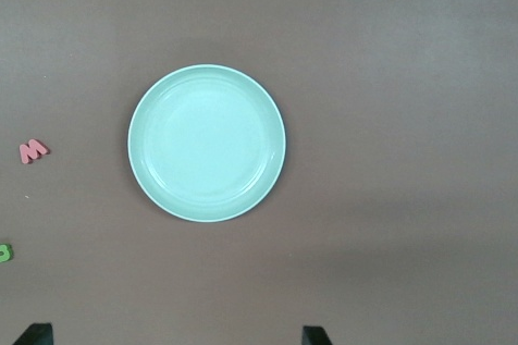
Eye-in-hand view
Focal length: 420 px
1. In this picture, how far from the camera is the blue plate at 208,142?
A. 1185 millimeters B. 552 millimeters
B
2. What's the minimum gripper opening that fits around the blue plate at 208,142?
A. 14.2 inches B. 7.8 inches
B
